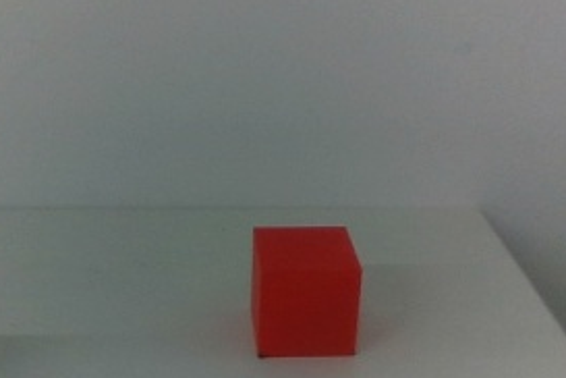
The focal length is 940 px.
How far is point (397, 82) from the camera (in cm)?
62.3
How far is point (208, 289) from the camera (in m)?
0.539
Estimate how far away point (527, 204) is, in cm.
67.0
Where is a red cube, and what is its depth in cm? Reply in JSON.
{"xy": [303, 256], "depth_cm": 47.4}
